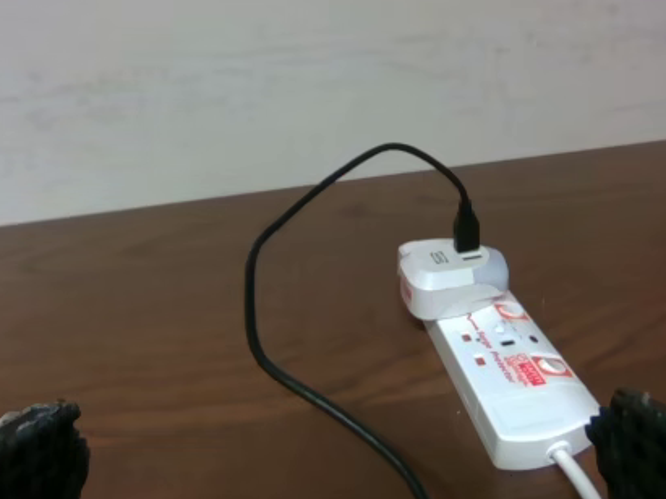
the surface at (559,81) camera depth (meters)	0.590
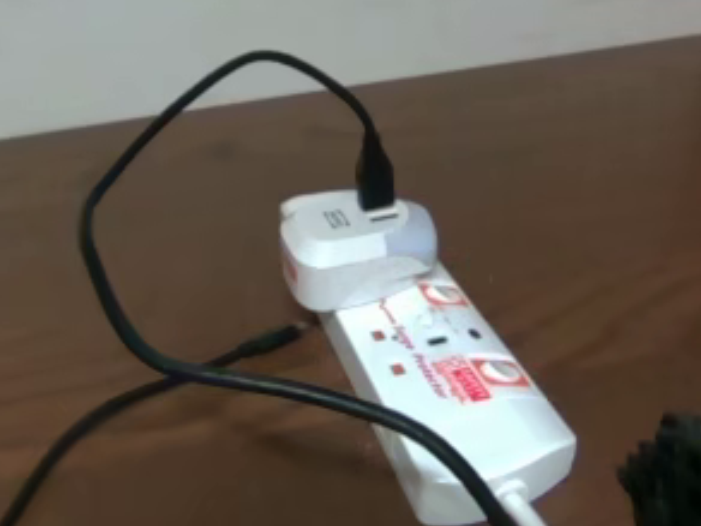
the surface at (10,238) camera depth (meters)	0.446
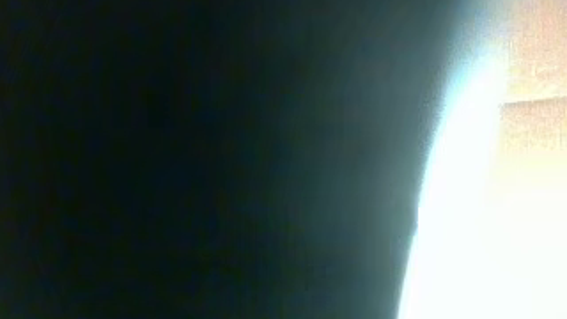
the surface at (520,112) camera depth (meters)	0.902
